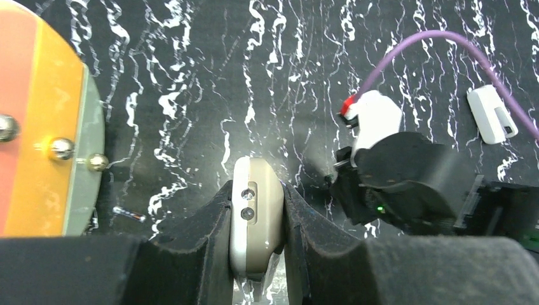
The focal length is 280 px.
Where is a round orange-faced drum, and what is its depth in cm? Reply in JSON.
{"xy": [38, 127], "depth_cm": 23.3}
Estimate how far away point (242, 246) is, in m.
0.100
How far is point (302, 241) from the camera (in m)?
0.076
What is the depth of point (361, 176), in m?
0.229
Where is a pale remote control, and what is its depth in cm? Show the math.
Pixel: (255, 181)
Opposite edges: (254, 276), (259, 158)
Span in pixels = √((259 − 254)² + (276 − 158)²) = 118 px
Actual span ≈ 4.6 cm
Distance from the camera = focal length × actual span ÷ span in pixels = 280 × 4.6 ÷ 118 = 10.9 cm
